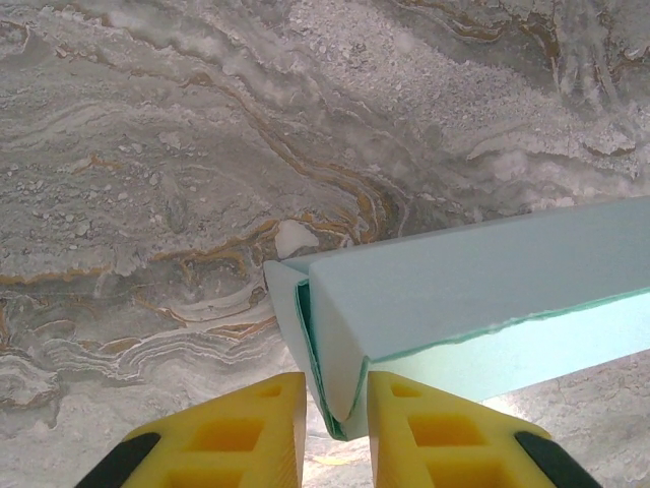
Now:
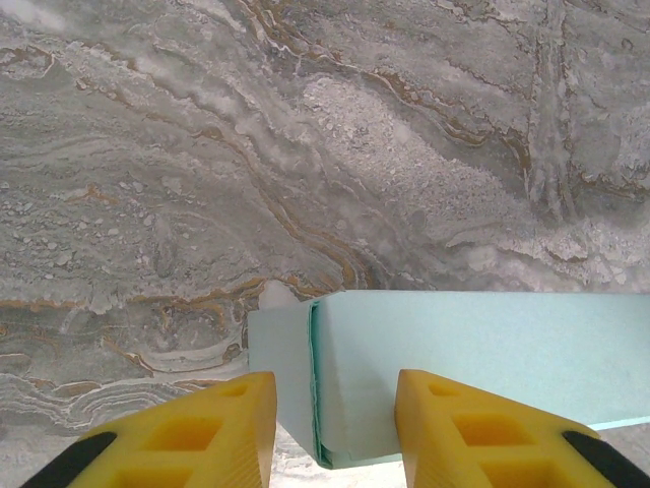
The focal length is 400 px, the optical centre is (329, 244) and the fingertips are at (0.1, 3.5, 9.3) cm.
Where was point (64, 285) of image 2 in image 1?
[88, 253]
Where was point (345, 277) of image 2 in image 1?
[361, 206]
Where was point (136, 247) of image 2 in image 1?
[147, 207]
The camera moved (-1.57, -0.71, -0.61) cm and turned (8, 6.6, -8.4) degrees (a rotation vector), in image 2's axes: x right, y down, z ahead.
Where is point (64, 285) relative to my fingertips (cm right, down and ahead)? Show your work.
Match in image 1: (88, 253)
Lens distortion: small
Corrected for the turn = (88, 253) rotated by (-8, -6.6, 8.4) degrees = (15, 270)
Parallax in x = 15 - 64 = -49 px
Pixels from centre = 15 - 329 = -314 px
Depth = (focal length × move right - pixels from centre × move ahead) / parallax = (400 × (-1.57) - (-314) × (-0.61)) / (-49) = (-628 - 191.54) / (-49) = -819.54 / (-49) = 16.7 cm
Right of the camera = (x - centre x) × depth / focal length = (64 - 329) × 16.7 / 400 = -11.1 cm
Down from the camera = (y - centre y) × depth / focal length = (285 - 244) × 16.7 / 400 = 1.7 cm
From the fingertips = (right, down, depth) - fingertips = (-11.1, 1.7, 16.7) - (0.1, 3.5, 9.3) = (-11.2, -1.8, 7.4) cm
Would closing now pinch that exact spot? no
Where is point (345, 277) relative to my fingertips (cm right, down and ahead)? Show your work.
Match in image 1: (361, 206)
Lens distortion: small
Corrected for the turn = (361, 206) rotated by (-8, -6.6, 8.4) degrees = (316, 264)
Parallax in x = 316 - 345 = -29 px
Pixels from centre = 316 - 329 = -13 px
Depth = (focal length × move right - pixels from centre × move ahead) / parallax = (400 × (-1.57) - (-13) × (-0.61)) / (-29) = (-628 - 7.93) / (-29) = -635.93 / (-29) = 21.9 cm
Right of the camera = (x - centre x) × depth / focal length = (345 - 329) × 21.9 / 400 = 0.9 cm
Down from the camera = (y - centre y) × depth / focal length = (277 - 244) × 21.9 / 400 = 1.8 cm
From the fingertips = (right, down, depth) - fingertips = (0.9, 1.8, 21.9) - (0.1, 3.5, 9.3) = (0.8, -1.7, 12.6) cm
Would closing now pinch that exact spot? no
